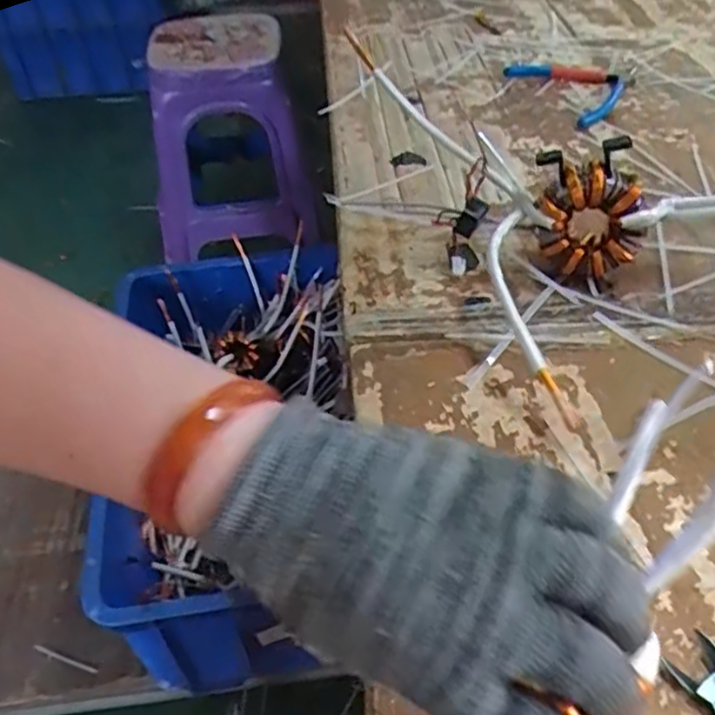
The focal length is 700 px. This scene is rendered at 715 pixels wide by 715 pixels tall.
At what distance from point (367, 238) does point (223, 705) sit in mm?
748

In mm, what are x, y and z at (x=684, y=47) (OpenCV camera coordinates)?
(398, -377, 854)

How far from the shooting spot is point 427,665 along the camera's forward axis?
7.64 inches

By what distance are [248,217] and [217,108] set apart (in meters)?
0.292

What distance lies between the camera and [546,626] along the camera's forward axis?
19.2 centimetres

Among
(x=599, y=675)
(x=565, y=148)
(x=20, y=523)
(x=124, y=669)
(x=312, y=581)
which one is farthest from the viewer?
(x=20, y=523)

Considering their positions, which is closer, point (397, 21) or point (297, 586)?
point (297, 586)

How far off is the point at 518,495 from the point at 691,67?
782 millimetres

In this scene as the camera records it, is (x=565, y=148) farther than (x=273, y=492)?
Yes

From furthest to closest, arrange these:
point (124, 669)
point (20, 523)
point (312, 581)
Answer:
point (20, 523) > point (124, 669) > point (312, 581)

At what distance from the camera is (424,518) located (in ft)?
0.685

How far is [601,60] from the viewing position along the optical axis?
0.829m

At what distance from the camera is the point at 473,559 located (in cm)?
20.0

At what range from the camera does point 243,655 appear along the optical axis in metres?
0.817

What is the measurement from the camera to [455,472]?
218 millimetres

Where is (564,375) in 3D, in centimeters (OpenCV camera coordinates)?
(13.9, 1.2, 46.7)

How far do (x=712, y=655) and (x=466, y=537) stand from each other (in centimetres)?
21.5

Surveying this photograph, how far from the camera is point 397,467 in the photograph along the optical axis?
0.220 metres

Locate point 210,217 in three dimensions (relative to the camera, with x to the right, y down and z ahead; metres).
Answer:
(-0.338, -0.322, 1.597)

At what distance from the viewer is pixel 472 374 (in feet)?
1.540

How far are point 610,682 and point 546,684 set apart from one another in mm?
17

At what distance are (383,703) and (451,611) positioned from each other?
0.157 m

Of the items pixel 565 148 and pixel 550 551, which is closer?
pixel 550 551
